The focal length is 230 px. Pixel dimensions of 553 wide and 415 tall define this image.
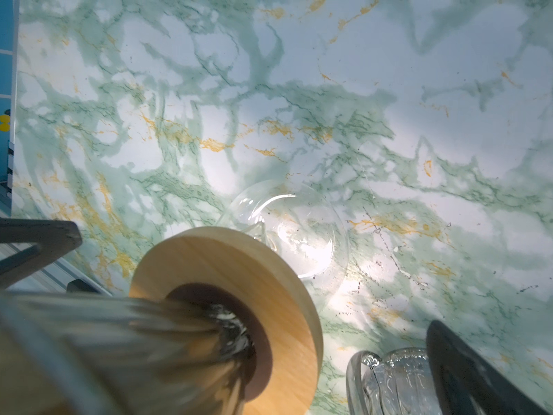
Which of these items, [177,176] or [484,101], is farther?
[177,176]

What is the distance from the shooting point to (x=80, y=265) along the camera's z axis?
362 millimetres

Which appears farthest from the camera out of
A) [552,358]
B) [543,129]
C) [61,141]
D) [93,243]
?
[93,243]

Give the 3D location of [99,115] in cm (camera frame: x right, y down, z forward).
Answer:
(-18.9, -9.5, 28.5)

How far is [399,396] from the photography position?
0.171m

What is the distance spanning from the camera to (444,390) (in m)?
0.076

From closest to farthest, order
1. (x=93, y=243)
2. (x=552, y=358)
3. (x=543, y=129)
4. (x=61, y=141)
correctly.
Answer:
(x=543, y=129) → (x=552, y=358) → (x=61, y=141) → (x=93, y=243)

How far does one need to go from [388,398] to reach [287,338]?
0.143 meters

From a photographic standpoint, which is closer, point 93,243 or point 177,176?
point 177,176

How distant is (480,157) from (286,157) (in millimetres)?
151

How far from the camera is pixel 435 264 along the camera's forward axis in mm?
177

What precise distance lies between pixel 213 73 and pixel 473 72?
20.9 cm

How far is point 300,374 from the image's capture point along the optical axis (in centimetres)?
10.0

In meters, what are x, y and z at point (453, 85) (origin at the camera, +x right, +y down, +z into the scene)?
(0.126, -0.082, 0.145)

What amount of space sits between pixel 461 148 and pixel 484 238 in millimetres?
69

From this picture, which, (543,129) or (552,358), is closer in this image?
(543,129)

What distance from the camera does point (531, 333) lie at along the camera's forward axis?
158mm

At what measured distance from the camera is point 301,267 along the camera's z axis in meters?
0.228

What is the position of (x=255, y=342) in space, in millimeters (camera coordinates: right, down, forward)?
(-8, 55, 105)

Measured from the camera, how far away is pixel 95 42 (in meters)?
0.263

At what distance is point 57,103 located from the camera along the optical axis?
0.306 meters

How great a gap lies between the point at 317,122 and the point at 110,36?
0.744 feet

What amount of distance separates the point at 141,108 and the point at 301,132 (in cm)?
17.3
